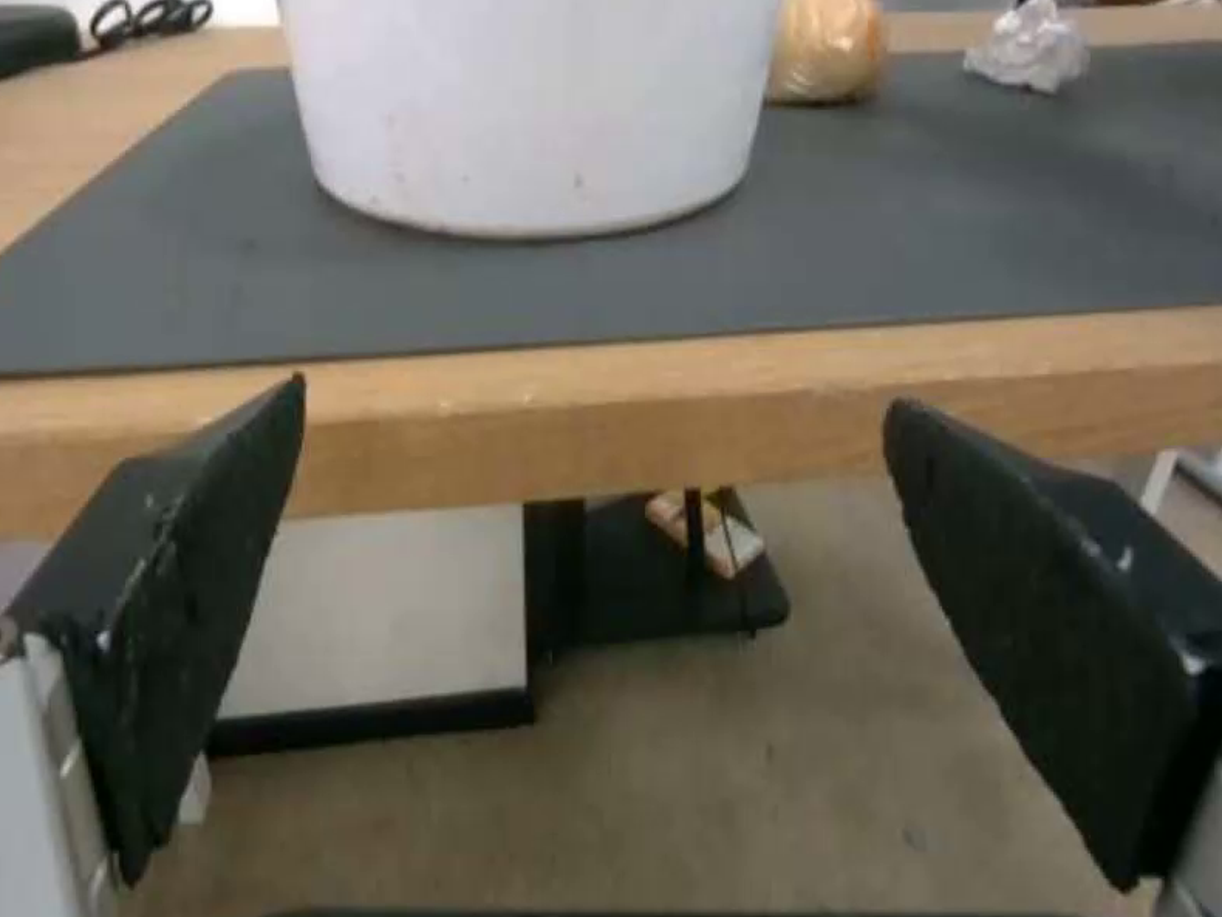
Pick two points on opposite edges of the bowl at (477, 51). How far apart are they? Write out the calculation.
Actual span ≈ 18.0 cm
Endpoints: (288, 51), (771, 51)
Apparent span = 771 − 288 = 483 px
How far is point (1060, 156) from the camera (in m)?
0.365
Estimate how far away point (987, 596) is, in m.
0.102
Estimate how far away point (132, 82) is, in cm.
52.2
